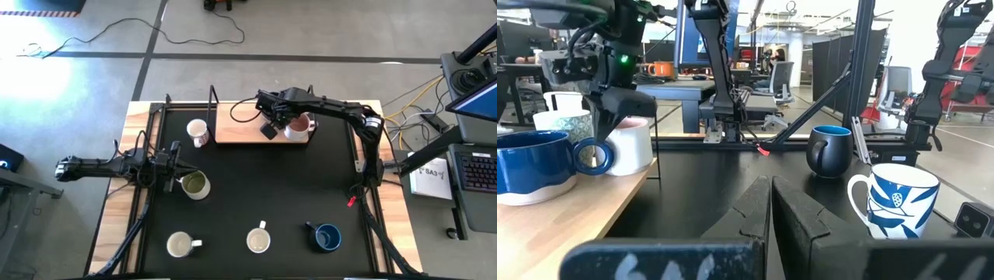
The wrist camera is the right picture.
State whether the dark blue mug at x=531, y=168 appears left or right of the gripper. left
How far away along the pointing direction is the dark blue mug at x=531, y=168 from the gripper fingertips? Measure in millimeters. about 212 mm
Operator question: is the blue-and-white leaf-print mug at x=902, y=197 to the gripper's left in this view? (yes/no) no
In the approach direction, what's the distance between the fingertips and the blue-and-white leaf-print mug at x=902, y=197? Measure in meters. about 0.177 m
